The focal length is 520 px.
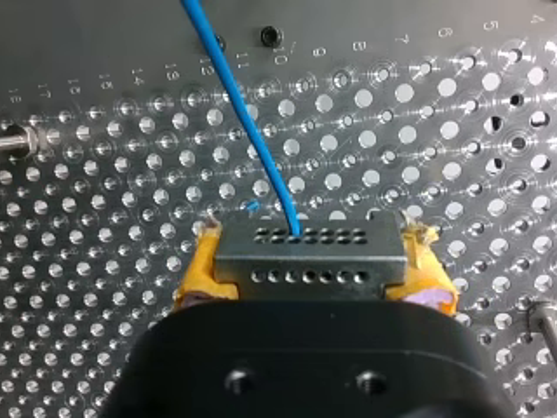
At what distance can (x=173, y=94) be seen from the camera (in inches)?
11.39

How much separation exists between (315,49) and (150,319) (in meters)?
0.187

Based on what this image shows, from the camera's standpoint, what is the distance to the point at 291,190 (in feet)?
0.925

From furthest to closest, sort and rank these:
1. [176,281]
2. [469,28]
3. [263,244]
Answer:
[176,281]
[469,28]
[263,244]

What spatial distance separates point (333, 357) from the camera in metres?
0.076

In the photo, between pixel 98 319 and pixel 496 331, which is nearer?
pixel 496 331

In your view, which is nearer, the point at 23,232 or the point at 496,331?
the point at 496,331

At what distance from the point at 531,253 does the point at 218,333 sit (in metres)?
0.223

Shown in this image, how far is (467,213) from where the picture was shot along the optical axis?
0.854 feet

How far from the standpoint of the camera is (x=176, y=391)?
0.072m

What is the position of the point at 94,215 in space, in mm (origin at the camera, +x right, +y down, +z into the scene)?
(-109, 4, 320)

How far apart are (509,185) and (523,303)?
0.064m

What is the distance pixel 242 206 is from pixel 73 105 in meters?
0.112

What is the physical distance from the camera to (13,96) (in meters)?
0.317

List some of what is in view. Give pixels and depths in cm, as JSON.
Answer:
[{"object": "desk", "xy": [462, 129], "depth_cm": 25.1}]

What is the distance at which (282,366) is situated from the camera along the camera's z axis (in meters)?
0.075

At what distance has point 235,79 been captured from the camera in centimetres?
27.7

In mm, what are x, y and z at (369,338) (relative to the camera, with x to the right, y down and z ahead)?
(14, 20, 79)
